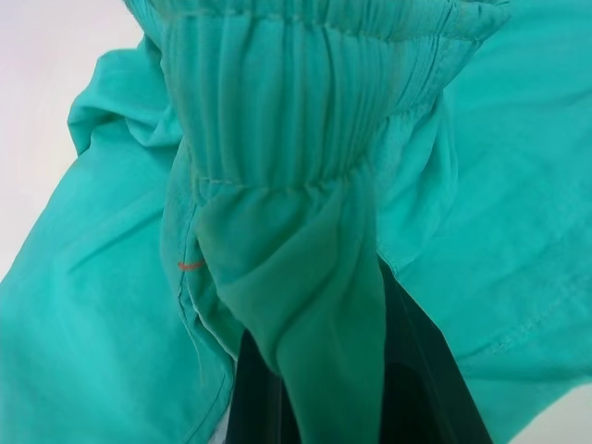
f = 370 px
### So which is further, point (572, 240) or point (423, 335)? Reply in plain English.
Farther: point (572, 240)

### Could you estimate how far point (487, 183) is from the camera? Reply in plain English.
Its depth is about 0.135 metres.

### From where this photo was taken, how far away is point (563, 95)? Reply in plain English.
I'd say 0.137 metres.

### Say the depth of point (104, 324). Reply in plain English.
It's 0.117 metres away.

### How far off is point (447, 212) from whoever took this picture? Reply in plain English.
Around 0.127 metres.

